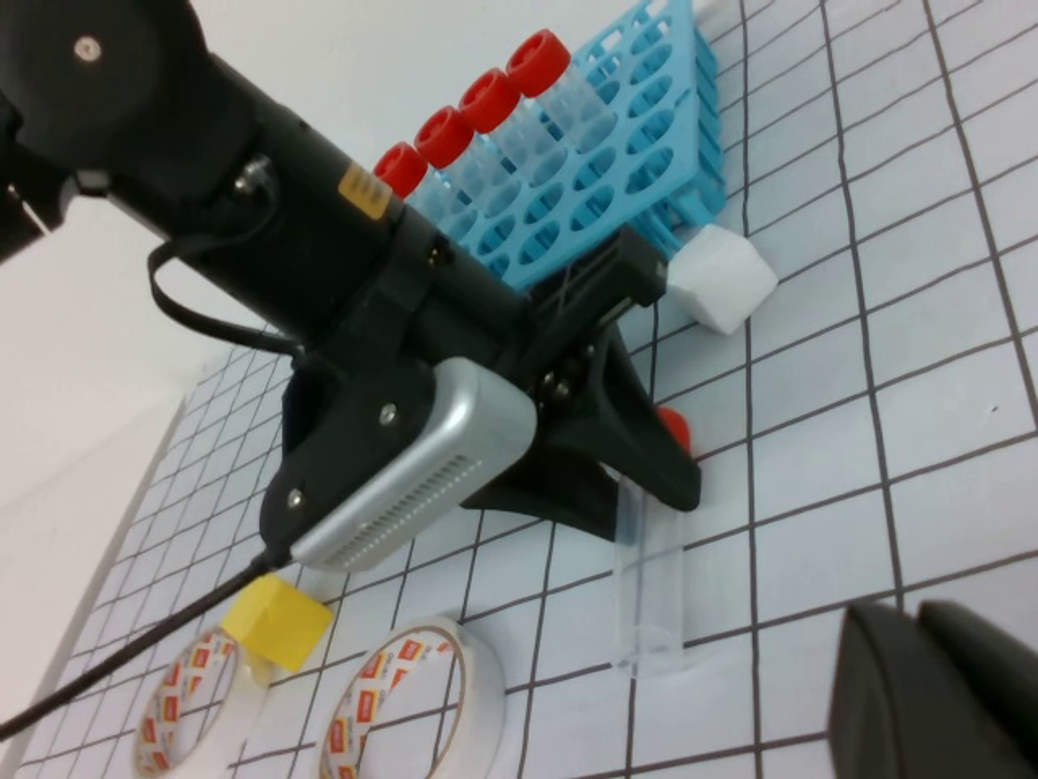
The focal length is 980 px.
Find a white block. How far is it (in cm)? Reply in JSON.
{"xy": [719, 276], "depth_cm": 39.2}
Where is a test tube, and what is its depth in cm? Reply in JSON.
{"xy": [542, 72], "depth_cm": 45.2}
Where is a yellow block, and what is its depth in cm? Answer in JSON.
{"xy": [279, 624], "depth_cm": 47.0}
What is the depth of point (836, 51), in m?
0.47
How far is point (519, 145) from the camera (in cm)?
48.7
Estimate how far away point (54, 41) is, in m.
0.23
